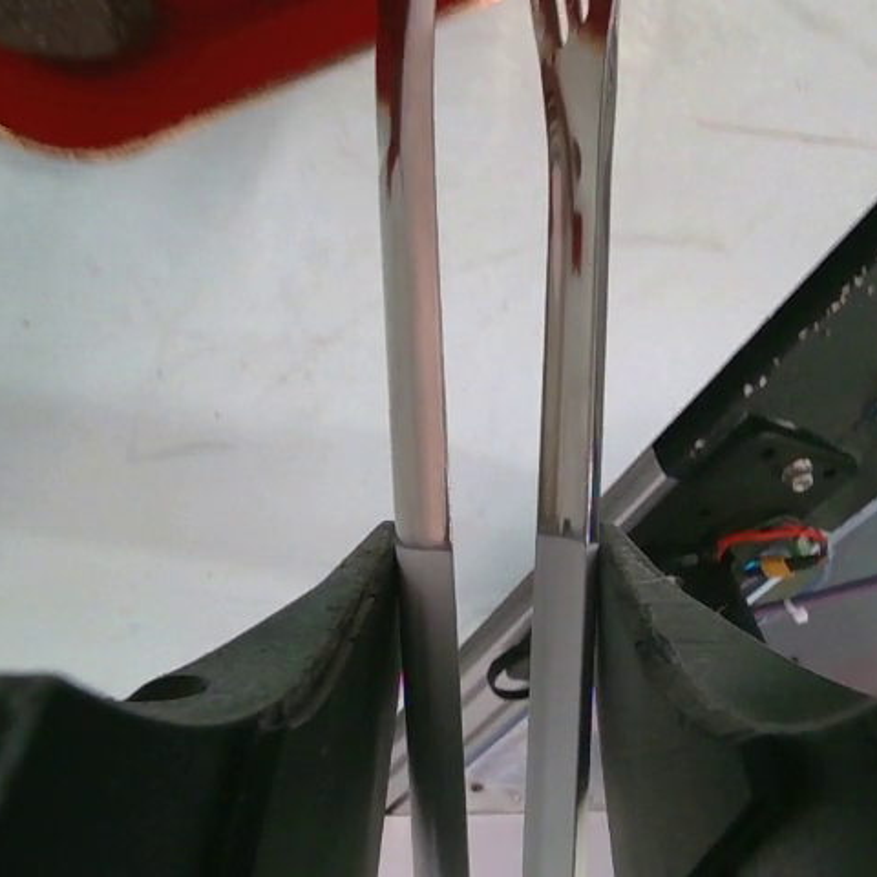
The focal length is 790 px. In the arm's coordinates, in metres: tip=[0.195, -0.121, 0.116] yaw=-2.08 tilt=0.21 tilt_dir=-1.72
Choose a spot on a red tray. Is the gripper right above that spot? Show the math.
Red tray: pixel (234, 46)
Where the gripper would land: (498, 533)
Gap right in the picture ≈ -0.039 m
Gap up in the picture ≈ 0.056 m
Picture right, in the arm's axes = (cos(yaw), sin(yaw)) = (cos(-2.08), sin(-2.08)) = (-0.487, -0.873)
Picture up, in the arm's axes = (-sin(yaw), cos(yaw)) = (0.873, -0.487)
Move = gap right × picture right + gap up × picture up = -0.039 × (-0.487, -0.873) + 0.056 × (0.873, -0.487) = (0.068, 0.007) m
Target = tip + move = (0.195, -0.121) + (0.068, 0.007) = (0.263, -0.114) m
Length of the move = √(0.068² + 0.007²) = 0.068 m
Lined up (within 0.02 m)? 0.068 ≥ 0.02, so no
